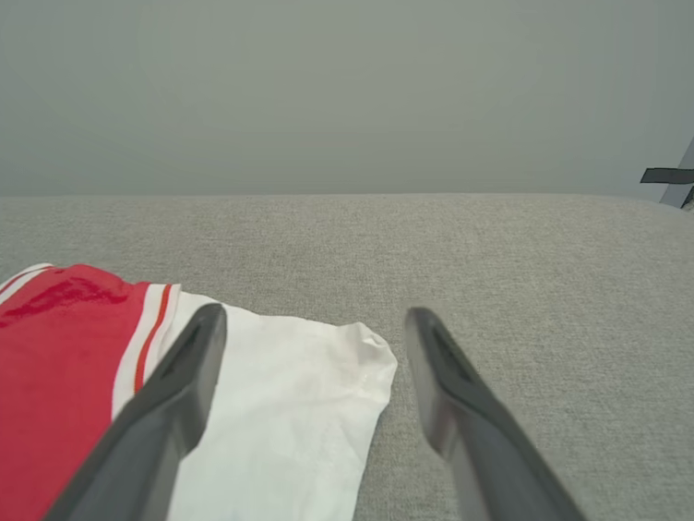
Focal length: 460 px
Q: For this image, determine the depth of the spot at pixel x=416, y=13. In metres, please.
A: Estimated at 0.461 metres.
Q: Estimate depth: the spot at pixel x=590, y=250. In metres, please.
A: The spot at pixel x=590, y=250 sits about 0.310 metres away.
Q: At what distance from the camera does the spot at pixel x=311, y=333 appear? In metres, please.
A: Depth: 0.221 metres.
Q: What's the distance from my viewpoint to the spot at pixel x=596, y=193? In metres, please.
A: Its depth is about 0.590 metres.
Q: What is the Euclidean distance between the spot at pixel x=416, y=13 and the spot at pixel x=596, y=193? In metres, please.
A: 0.315 metres
Q: The spot at pixel x=64, y=412 and the spot at pixel x=64, y=305: which of them is farther from the lens?
A: The spot at pixel x=64, y=305, I'd say.
Q: what depth is the spot at pixel x=672, y=291 at
In metres, please.
A: Roughly 0.280 metres.
Q: For the log: distance between the spot at pixel x=311, y=333 and the spot at pixel x=590, y=250? In metres, please.
A: About 0.201 metres.
